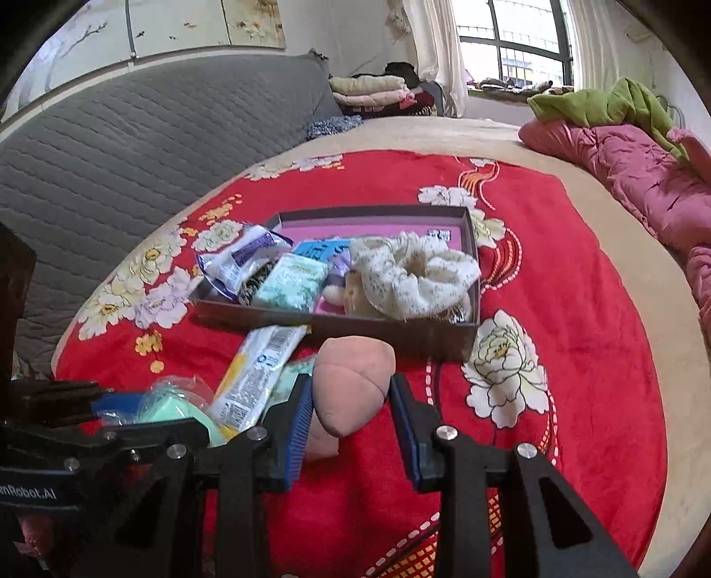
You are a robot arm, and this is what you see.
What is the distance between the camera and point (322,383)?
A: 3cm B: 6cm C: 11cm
C
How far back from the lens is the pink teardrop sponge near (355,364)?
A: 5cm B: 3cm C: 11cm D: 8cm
C
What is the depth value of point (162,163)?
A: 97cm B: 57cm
B
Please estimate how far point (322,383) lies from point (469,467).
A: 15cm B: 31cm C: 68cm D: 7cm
D
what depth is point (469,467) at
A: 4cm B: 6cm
B
